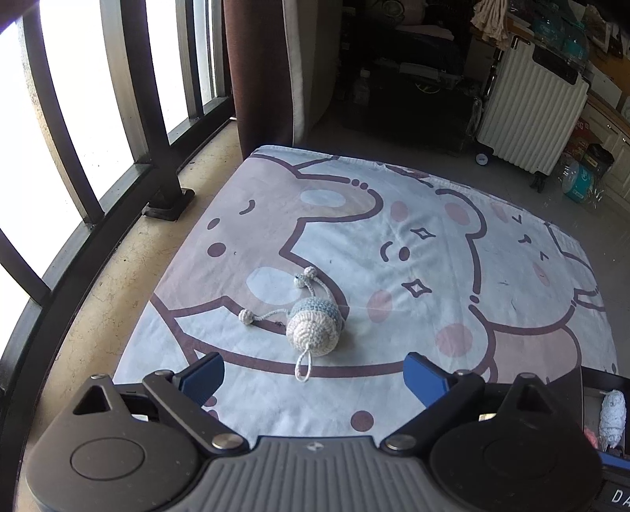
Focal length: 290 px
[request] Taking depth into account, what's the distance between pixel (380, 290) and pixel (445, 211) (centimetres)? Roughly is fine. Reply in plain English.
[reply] Straight-line distance, pixel (380, 290) to pixel (445, 211): 20 centimetres.
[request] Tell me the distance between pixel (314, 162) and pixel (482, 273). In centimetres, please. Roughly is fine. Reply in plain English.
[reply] The distance of pixel (314, 162) from pixel (482, 273) is about 32 centimetres.
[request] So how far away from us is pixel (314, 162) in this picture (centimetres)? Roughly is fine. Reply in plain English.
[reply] Pixel (314, 162) sits 44 centimetres from the camera.
